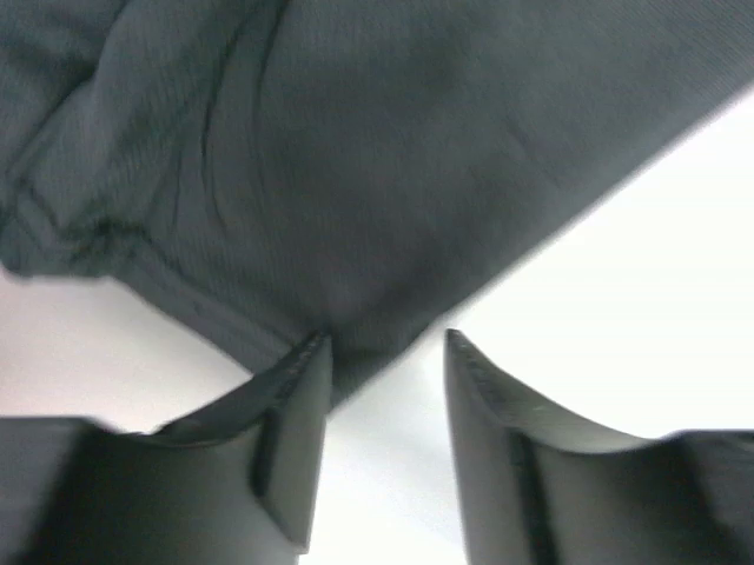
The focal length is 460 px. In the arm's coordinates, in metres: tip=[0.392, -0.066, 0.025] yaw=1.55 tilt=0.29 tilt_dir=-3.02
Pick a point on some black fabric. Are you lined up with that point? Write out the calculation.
Black fabric: at (295, 167)
Spot straight below the gripper: (385, 342)
Gap right in the image ≈ -0.022 m
Gap up in the image ≈ 0.059 m
Image right, in the arm's axes = (cos(yaw), sin(yaw)) = (cos(1.55), sin(1.55)) = (0.021, 1.000)
Image up, in the arm's axes = (-sin(yaw), cos(yaw)) = (-1.000, 0.021)
Move = gap right · image right + gap up · image up = -0.022 · (0.021, 1.000) + 0.059 · (-1.000, 0.021) = (-0.059, -0.021) m
Target = tip + move = (0.392, -0.066) + (-0.059, -0.021) = (0.333, -0.087) m
Length of the move = √((-0.059)² + (-0.021)²) = 0.063 m
Lined up (within 0.02 m)? 0.063 ≥ 0.02, so no
